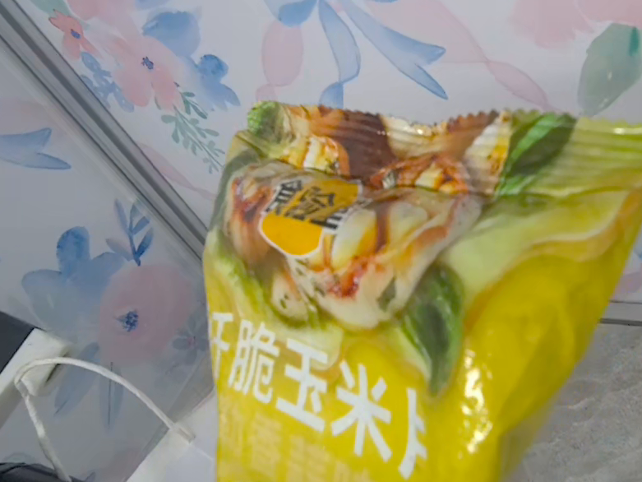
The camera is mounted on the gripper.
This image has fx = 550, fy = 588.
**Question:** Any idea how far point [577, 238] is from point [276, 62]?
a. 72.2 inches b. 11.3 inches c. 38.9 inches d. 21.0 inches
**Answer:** d

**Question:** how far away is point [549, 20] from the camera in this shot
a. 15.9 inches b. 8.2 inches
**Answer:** a

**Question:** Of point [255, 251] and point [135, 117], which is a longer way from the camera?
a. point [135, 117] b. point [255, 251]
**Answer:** a

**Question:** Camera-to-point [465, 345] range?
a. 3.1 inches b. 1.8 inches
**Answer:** a

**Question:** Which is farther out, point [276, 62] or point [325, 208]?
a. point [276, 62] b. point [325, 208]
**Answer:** a

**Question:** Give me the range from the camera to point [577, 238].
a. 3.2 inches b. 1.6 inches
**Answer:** a

